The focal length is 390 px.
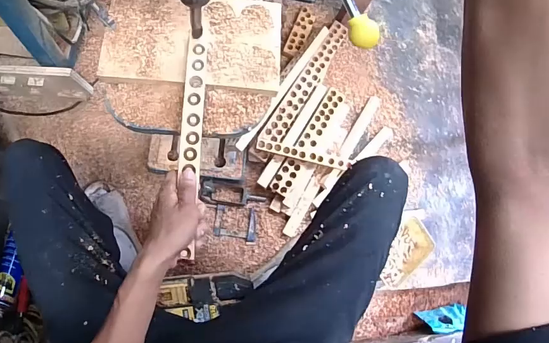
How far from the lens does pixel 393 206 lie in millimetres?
562

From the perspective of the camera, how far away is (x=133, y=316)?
1.252 ft

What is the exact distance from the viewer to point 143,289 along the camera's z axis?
15.33 inches

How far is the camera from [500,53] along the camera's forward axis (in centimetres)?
15.4

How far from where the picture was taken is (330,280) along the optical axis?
0.508 meters

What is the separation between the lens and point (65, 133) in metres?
0.891

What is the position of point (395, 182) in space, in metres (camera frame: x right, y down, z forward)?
(0.184, 0.019, 0.574)

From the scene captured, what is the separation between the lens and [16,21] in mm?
584

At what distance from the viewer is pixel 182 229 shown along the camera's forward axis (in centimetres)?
42.1

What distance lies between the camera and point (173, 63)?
1.640ft

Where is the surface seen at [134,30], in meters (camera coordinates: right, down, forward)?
(-0.192, -0.195, 0.492)
